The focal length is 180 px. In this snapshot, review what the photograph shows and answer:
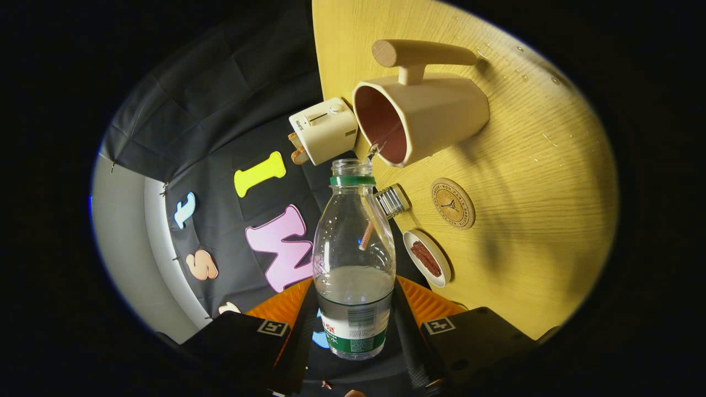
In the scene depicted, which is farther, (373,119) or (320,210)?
(320,210)

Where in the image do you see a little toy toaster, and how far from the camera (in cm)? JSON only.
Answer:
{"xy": [325, 130], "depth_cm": 40.8}

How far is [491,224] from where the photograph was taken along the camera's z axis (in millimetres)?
195

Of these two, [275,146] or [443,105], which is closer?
[443,105]

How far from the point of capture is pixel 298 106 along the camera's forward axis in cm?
90.2

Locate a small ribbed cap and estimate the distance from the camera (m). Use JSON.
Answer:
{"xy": [392, 199], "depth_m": 0.430}

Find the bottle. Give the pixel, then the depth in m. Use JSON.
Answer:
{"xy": [354, 259], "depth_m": 0.103}

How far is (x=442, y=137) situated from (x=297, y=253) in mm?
712

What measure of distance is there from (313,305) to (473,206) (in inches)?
9.22

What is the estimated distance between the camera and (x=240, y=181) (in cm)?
79.4

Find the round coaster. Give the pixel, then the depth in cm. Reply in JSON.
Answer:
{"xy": [453, 203], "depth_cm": 25.7}

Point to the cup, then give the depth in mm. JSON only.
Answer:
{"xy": [421, 118], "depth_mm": 95}

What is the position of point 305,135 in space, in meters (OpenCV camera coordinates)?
(-0.131, -0.197, 0.401)

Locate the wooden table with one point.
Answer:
(529,231)

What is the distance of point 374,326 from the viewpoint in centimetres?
10.4

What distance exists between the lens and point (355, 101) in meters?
0.135

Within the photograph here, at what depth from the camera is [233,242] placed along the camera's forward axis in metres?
0.724

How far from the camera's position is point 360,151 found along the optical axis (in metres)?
0.590

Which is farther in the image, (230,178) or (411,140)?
(230,178)

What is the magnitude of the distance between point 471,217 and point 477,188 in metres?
0.058

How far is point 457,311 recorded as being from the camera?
0.249 ft

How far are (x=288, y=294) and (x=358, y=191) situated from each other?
9.6cm

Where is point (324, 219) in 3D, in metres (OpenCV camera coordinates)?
(-0.022, 0.010, 0.115)
